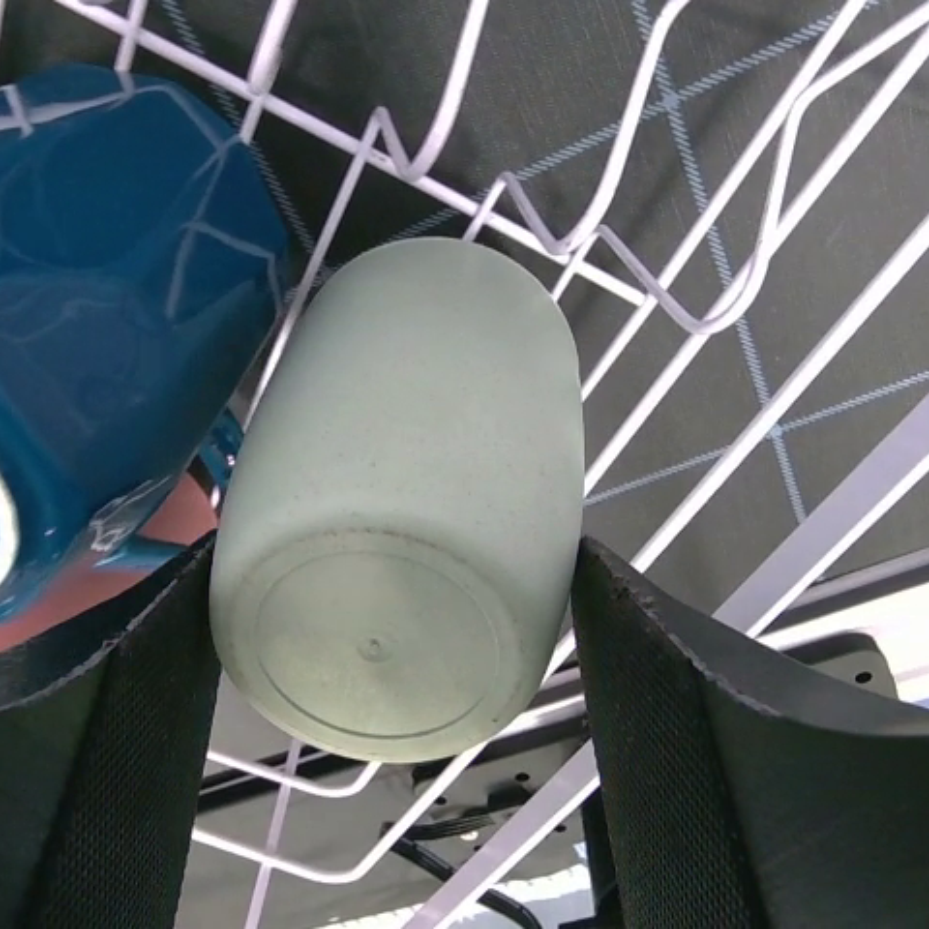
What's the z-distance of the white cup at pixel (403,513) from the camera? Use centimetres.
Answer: 10.5
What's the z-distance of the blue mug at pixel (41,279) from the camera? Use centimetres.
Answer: 10.5
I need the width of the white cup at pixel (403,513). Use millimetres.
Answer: 58
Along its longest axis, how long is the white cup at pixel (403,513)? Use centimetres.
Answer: 10.5
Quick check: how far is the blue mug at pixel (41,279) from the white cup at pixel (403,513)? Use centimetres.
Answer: 6.0
